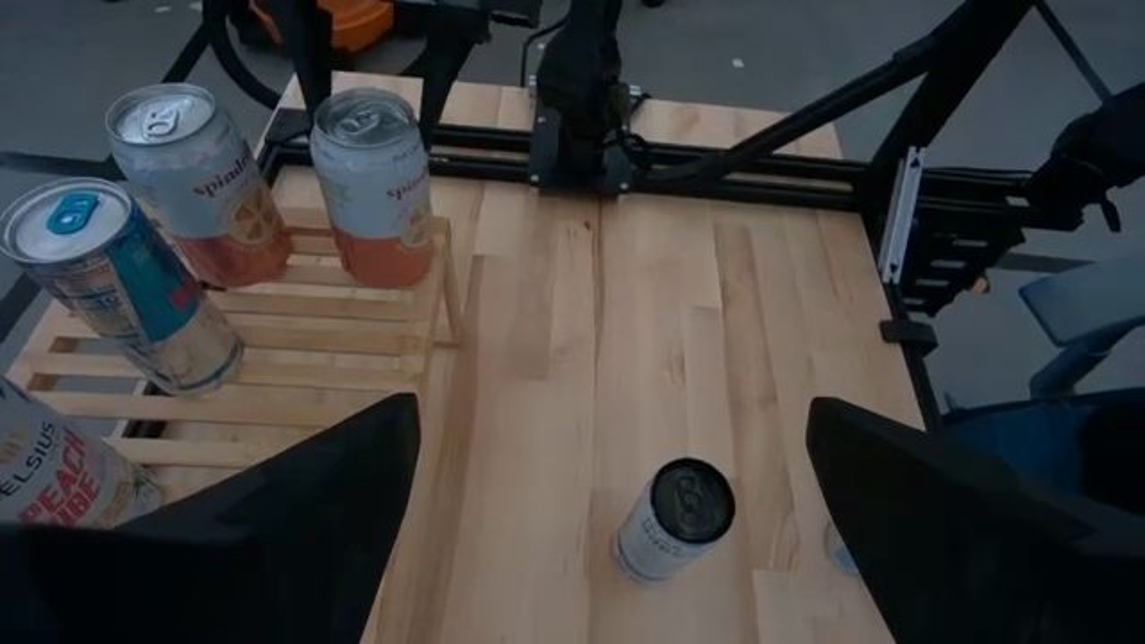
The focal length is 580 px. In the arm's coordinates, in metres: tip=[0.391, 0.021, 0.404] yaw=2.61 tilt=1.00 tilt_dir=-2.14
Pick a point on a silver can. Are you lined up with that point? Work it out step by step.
Silver can: at (682, 516)
Going straight down, the gripper lands: below the picture
Gap right in the picture ≈ 0.069 m
Gap up in the picture ≈ 0.072 m
Picture right, in the arm's axes = (cos(yaw), sin(yaw)) = (cos(2.61), sin(2.61)) = (-0.862, 0.507)
Picture up, in the arm's axes = (-sin(yaw), cos(yaw)) = (-0.507, -0.862)
Move = gap right * picture right + gap up * picture up = 0.069 * (-0.862, 0.507) + 0.072 * (-0.507, -0.862) = (-0.096, -0.027) m
New position = tip + move = (0.391, 0.021) + (-0.096, -0.027) = (0.295, -0.006) m
Distance to move = sqrt((-0.096)^2 + (-0.027)^2) = 0.100 m
Lined up (within 0.02 m)? 0.100 >= 0.02, so no
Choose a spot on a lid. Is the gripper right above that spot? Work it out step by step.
Lid: at (161, 113)
Going straight down, the gripper lands: below the picture
Gap right in the picture ≈ -0.233 m
Gap up in the picture ≈ 0.230 m
Picture right, in the arm's axes = (cos(yaw), sin(yaw)) = (cos(2.61), sin(2.61)) = (-0.862, 0.507)
Picture up, in the arm's axes = (-sin(yaw), cos(yaw)) = (-0.507, -0.862)
Move = gap right * picture right + gap up * picture up = -0.233 * (-0.862, 0.507) + 0.230 * (-0.507, -0.862) = (0.084, -0.316) m
New position = tip + move = (0.391, 0.021) + (0.084, -0.316) = (0.475, -0.295) m
Distance to move = sqrt(0.084^2 + (-0.316)^2) = 0.327 m
Lined up (within 0.02 m)? 0.327 >= 0.02, so no
